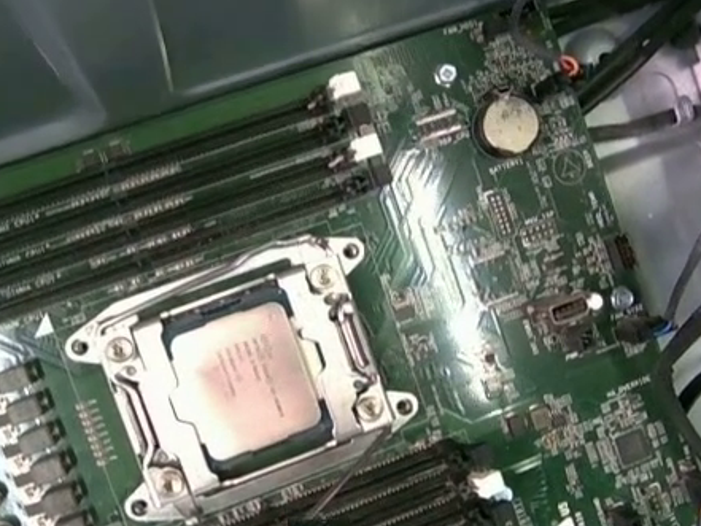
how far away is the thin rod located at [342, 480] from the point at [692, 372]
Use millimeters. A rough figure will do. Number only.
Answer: 143
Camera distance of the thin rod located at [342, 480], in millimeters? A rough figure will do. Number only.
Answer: 208
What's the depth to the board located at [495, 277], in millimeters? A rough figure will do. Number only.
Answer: 225
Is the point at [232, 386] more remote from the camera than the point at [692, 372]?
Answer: no
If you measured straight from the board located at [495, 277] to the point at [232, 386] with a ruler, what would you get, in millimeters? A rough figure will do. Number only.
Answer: 98
